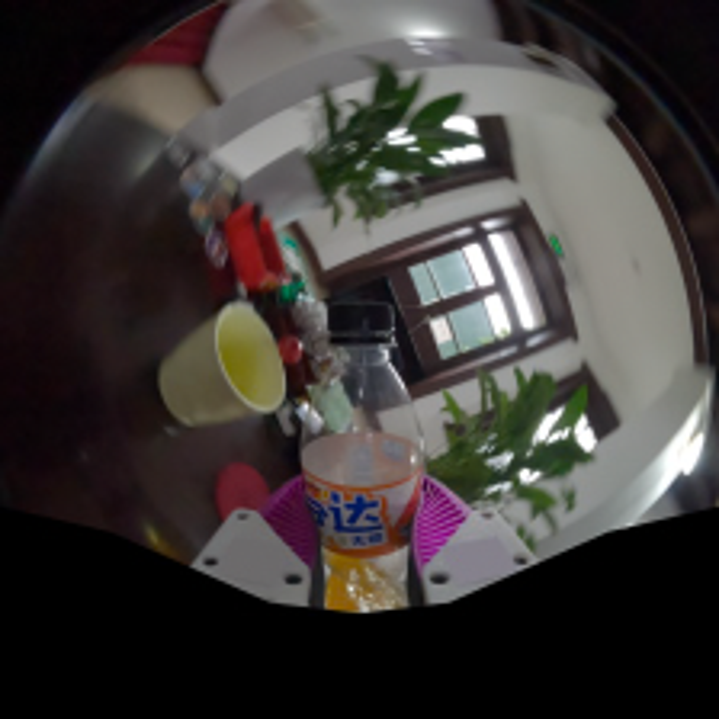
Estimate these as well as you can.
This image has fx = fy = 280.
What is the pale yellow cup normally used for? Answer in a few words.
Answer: Holding drinks
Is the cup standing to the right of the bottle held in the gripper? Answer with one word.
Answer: No
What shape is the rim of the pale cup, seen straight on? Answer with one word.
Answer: Round
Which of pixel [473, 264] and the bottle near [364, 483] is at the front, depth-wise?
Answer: The bottle near [364, 483]
